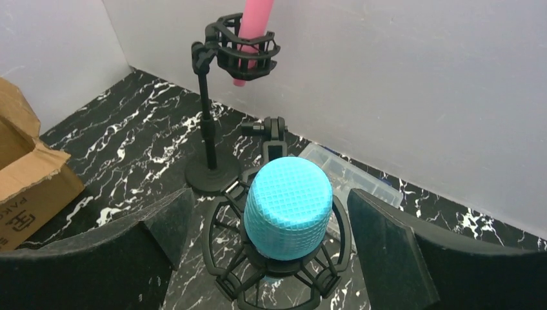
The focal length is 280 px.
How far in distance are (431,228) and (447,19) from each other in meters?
0.378

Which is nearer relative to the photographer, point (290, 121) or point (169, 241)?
point (169, 241)

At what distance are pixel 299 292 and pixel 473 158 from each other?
371mm

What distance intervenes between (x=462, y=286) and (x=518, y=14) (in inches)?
16.09

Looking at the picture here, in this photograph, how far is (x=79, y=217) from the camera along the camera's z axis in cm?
48.0

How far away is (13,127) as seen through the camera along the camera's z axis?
471 mm

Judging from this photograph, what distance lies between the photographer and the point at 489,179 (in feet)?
1.606

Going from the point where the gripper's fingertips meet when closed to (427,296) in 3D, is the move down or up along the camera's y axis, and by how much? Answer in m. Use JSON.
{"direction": "down", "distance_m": 0.019}

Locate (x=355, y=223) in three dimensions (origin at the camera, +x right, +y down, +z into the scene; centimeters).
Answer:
(4.0, 3.2, 13.7)

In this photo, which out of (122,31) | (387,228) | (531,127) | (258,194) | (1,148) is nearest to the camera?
(387,228)

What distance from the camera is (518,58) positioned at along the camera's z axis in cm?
35.2

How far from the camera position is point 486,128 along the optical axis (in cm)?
43.2

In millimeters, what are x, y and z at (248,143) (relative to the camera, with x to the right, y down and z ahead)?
(-55, -32, 610)

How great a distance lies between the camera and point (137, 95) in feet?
2.231

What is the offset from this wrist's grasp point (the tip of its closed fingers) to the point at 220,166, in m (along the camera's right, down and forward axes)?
(-0.096, -0.001, 0.399)

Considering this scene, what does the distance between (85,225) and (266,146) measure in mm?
430

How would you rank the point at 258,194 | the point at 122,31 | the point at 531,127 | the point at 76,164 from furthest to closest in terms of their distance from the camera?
the point at 122,31 > the point at 76,164 > the point at 531,127 > the point at 258,194

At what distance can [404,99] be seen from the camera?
1.515 feet

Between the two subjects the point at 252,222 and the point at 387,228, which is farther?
the point at 252,222

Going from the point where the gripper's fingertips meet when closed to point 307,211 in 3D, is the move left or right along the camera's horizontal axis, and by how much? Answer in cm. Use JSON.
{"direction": "right", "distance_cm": 2.2}

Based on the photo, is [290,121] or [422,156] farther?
[290,121]

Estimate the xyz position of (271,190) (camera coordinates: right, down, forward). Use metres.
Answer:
(-0.001, 0.014, 0.122)

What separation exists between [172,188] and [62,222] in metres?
0.186

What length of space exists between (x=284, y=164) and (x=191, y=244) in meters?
0.393

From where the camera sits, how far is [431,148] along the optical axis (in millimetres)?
502

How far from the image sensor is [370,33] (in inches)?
16.33

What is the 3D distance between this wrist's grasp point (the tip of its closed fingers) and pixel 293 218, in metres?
0.038
